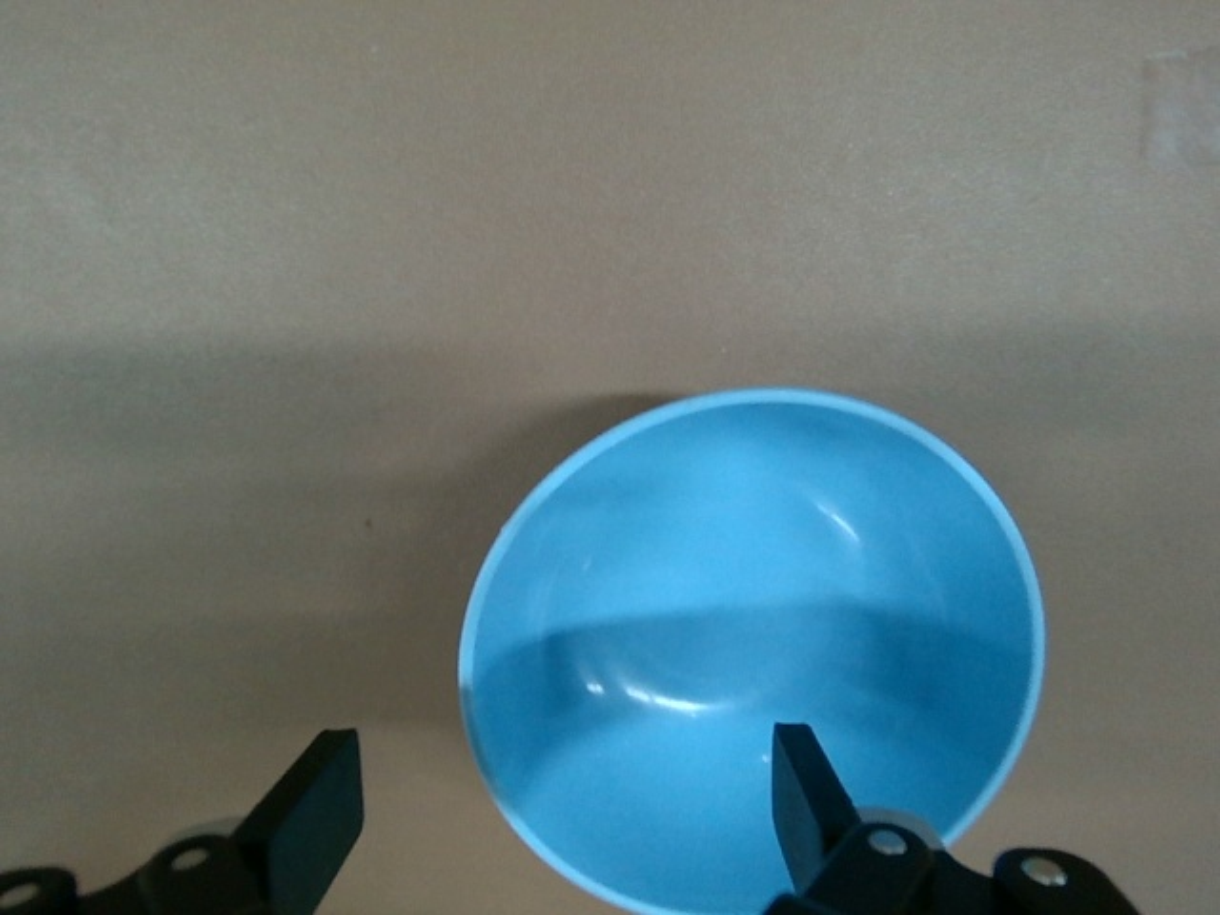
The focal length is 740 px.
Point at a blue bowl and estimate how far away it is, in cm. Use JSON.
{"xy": [748, 561], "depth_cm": 21.1}
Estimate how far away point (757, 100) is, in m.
0.19
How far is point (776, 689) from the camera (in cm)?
21.7
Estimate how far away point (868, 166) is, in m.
0.20
